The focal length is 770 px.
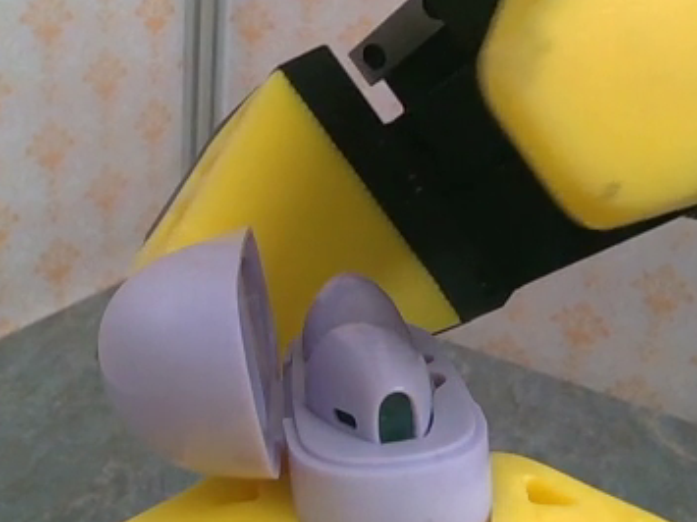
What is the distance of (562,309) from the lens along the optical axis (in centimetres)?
79.5

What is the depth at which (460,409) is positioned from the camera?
0.075m

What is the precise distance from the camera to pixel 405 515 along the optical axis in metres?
0.069

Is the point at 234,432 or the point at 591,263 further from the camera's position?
the point at 591,263

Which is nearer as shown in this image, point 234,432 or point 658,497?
point 234,432

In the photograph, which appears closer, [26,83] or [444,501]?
[444,501]

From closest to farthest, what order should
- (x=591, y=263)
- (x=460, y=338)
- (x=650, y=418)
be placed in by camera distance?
(x=650, y=418)
(x=591, y=263)
(x=460, y=338)

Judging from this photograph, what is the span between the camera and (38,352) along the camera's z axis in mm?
724

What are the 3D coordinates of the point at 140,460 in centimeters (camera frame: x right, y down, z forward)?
(-15.7, 15.0, 60.2)

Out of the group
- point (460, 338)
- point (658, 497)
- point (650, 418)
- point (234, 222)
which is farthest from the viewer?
point (460, 338)

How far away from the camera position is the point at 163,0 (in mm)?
839

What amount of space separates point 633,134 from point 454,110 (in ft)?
0.331

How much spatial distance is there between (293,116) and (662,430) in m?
0.653

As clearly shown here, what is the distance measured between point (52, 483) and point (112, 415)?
0.087 metres

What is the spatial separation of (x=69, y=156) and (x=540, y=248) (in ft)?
2.364

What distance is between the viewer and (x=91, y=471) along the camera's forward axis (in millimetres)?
583

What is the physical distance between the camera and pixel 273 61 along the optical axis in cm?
87.2

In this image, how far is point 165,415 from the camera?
70 mm

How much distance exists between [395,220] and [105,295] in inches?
29.17

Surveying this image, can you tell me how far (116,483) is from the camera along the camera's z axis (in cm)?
57.4

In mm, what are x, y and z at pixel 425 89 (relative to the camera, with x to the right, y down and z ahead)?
(17, -37, 164)

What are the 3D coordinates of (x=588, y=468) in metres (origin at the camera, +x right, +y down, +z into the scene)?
(0.197, 0.170, 0.635)

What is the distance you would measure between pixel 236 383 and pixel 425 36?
106mm
